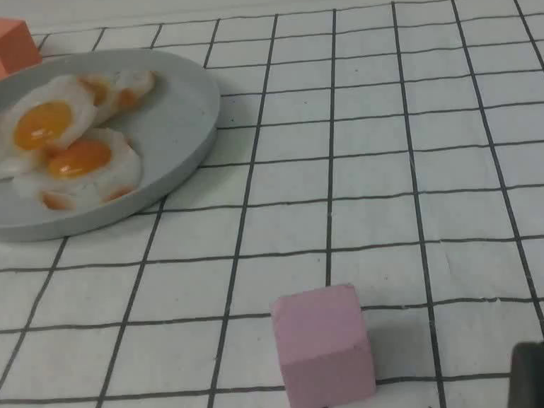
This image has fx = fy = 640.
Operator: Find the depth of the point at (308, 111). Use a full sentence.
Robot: From where the picture was taken, the point at (308, 111) is about 430 mm away.
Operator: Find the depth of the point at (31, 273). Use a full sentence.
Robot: From where the picture was taken, the point at (31, 273) is about 352 mm away.
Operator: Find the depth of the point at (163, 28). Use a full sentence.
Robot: From where the picture was taken, the point at (163, 28) is about 559 mm away.
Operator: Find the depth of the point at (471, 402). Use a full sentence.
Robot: From where the picture was taken, the point at (471, 402) is about 248 mm away.
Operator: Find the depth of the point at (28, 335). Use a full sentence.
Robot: From where the picture was taken, the point at (28, 335) is about 319 mm away.
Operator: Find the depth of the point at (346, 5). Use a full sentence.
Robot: From where the picture was taken, the point at (346, 5) is about 543 mm away.
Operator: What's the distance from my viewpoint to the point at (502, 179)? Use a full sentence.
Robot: From the lens, the point at (502, 179) is about 346 mm away.
